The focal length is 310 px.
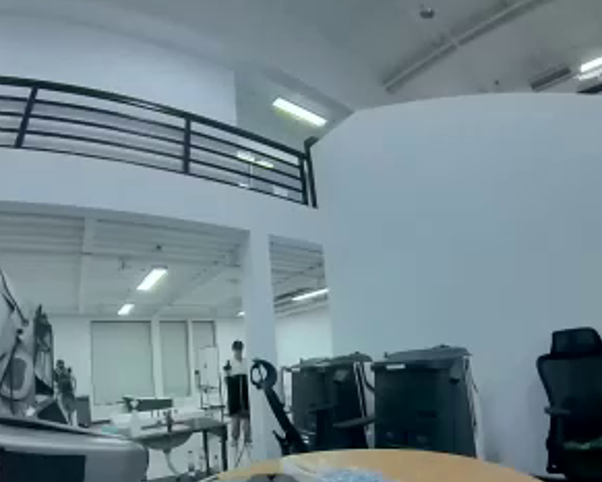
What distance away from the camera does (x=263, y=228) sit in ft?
10.087

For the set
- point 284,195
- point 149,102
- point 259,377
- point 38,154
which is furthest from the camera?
point 284,195

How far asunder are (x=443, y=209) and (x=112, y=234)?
9.614ft

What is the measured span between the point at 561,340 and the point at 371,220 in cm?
191.3

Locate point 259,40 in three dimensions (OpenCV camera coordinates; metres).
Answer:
(-0.501, -2.709, 4.035)

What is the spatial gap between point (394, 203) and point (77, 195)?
2.646 m

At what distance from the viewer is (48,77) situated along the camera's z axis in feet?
7.786

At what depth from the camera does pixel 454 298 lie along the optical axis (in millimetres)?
2297

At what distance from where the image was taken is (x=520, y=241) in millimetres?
2027

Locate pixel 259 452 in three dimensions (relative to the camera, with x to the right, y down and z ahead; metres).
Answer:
(-0.349, 1.835, 2.306)

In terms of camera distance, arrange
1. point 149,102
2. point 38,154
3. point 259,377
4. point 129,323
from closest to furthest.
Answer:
point 259,377 → point 38,154 → point 149,102 → point 129,323

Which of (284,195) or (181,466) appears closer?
(181,466)

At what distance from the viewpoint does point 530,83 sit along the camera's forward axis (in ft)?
16.448

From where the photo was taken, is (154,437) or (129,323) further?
(129,323)

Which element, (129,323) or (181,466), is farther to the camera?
(129,323)

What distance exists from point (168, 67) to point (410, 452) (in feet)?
13.407

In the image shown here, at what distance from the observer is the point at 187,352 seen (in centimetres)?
517.6

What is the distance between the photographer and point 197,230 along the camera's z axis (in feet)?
9.192

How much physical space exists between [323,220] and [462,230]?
5.202 feet

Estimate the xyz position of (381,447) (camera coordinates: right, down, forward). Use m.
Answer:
(0.557, 1.311, 1.710)

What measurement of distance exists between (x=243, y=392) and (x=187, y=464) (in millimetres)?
971

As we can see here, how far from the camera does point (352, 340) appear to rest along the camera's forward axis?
2.948 m

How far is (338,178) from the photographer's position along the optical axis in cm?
352.9
